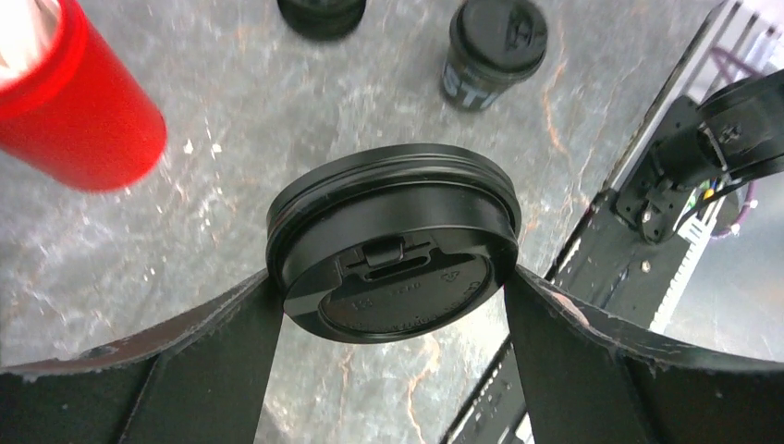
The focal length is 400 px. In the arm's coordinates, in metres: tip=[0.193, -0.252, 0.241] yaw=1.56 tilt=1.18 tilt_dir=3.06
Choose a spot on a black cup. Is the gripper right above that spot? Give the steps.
Black cup: pixel (499, 27)
Where the gripper would land: (393, 273)
Gap right in the image ≈ 0.112 m
Gap up in the image ≈ 0.237 m
Image right, in the arm's axes = (cos(yaw), sin(yaw)) = (cos(1.56), sin(1.56)) = (0.011, 1.000)
Image up, in the arm's axes = (-sin(yaw), cos(yaw)) = (-1.000, 0.011)
Move = gap right × image right + gap up × image up = 0.112 × (0.011, 1.000) + 0.237 × (-1.000, 0.011) = (-0.236, 0.115) m
Goal = tip + move = (0.193, -0.252) + (-0.236, 0.115) = (-0.043, -0.137) m
Length of the move = √((-0.236)² + 0.115²) = 0.263 m
Lined up (within 0.02 m)? 0.263 ≥ 0.02, so no
